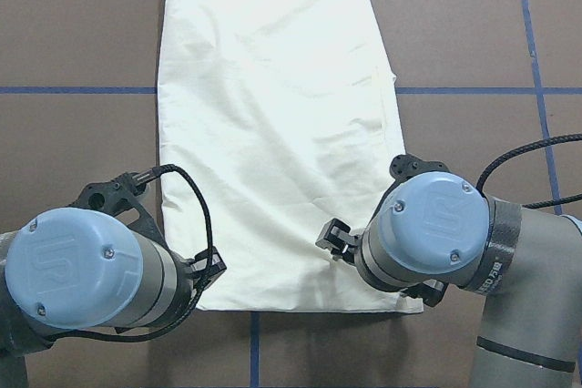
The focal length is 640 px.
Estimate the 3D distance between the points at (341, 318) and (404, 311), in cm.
8.0
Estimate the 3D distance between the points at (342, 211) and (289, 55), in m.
0.240
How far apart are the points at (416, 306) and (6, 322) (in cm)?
51.7
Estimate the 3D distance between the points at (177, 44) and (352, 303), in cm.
42.5
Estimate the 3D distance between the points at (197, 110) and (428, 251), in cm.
48.7
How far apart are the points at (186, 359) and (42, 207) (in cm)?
27.4
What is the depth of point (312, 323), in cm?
78.8
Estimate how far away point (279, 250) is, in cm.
79.8
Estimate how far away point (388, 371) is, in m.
0.767
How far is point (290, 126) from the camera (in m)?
0.870
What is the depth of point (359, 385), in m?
0.762
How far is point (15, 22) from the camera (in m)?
0.933
